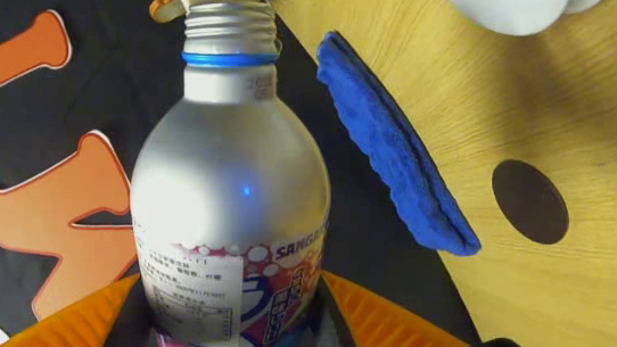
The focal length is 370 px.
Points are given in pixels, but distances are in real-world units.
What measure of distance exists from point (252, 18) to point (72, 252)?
0.581m

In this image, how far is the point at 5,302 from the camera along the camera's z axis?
497 millimetres

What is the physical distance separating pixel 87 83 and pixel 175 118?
60.3 centimetres

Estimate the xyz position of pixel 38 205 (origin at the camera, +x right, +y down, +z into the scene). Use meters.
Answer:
(-0.448, 0.077, 0.492)

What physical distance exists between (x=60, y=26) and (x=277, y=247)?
26.40 inches

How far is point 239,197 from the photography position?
0.288ft

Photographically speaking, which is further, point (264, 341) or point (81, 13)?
point (81, 13)

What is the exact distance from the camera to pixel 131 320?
106 mm

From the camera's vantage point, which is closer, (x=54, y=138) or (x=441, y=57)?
(x=441, y=57)

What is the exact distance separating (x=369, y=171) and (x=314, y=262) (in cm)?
47.9

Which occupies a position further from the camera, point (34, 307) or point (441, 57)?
point (34, 307)

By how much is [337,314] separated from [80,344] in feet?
0.265

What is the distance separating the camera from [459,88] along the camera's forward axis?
1.020 feet

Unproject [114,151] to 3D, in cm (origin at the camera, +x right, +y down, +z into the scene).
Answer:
(-31.1, -3.5, 52.7)

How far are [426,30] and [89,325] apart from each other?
340mm

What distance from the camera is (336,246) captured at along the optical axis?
56.0cm

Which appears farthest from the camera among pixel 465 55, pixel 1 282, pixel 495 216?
pixel 1 282

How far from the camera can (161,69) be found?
590 millimetres

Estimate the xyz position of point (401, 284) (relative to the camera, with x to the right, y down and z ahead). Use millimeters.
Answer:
(160, 208, 567)

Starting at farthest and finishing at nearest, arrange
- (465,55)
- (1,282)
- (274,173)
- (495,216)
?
1. (1,282)
2. (495,216)
3. (465,55)
4. (274,173)

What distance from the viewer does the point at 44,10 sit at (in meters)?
0.473

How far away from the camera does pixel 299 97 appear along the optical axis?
0.595m

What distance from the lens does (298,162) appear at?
0.323 ft
